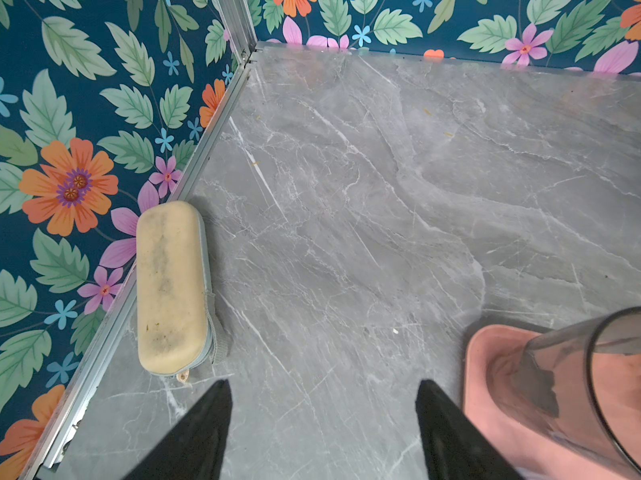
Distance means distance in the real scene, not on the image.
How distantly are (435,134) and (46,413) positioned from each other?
594mm

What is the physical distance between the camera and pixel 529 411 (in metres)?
0.18

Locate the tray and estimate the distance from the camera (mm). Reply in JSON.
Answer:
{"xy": [486, 374], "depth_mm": 254}

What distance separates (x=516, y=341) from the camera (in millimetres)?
260

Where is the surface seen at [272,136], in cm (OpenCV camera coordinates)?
(-7.3, -14.6, 40.7)

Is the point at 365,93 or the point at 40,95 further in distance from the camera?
the point at 365,93

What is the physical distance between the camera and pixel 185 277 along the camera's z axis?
0.930 feet

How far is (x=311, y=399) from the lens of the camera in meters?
0.27

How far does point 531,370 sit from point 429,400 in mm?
149

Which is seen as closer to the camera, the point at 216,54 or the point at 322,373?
the point at 322,373

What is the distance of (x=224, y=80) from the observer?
20.63 inches

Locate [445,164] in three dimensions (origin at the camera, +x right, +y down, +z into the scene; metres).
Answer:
(0.166, -0.094, 0.355)

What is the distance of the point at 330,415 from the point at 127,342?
0.24 meters

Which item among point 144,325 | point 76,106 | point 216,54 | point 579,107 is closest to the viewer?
point 144,325

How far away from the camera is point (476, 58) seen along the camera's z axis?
0.44 metres

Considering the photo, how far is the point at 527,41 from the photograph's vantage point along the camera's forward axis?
0.41m

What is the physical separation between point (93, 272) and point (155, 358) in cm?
17.8

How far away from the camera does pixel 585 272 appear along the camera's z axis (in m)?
0.28

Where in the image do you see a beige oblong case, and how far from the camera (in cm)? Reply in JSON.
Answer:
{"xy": [171, 286], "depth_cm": 27.9}
